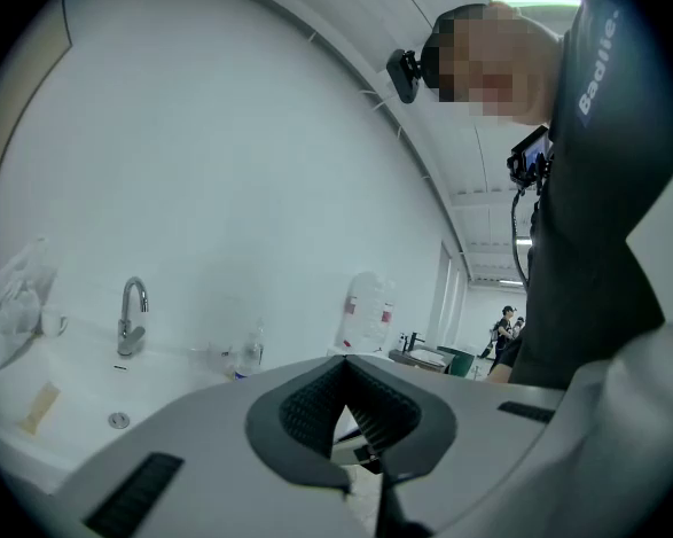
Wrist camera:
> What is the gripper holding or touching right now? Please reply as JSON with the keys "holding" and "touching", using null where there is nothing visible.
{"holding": null, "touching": null}
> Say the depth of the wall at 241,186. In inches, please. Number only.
23.9
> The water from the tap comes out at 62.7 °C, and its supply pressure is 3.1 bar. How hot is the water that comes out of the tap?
The water from the tap comes out at 62.7 °C.
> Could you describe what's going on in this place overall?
This is a wide, fisheye view of a bright room with pale walls, with a sink and a curved metal tap on the left. A person in dark clothing and a cap, with a device mounted on the head, leans in from the right. More people can be seen far off in the background.
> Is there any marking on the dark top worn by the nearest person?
Yes, it has white lettering that appears to read "Badlie."
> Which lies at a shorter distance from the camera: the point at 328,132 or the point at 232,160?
point at 232,160
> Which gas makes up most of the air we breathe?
Nitrogen
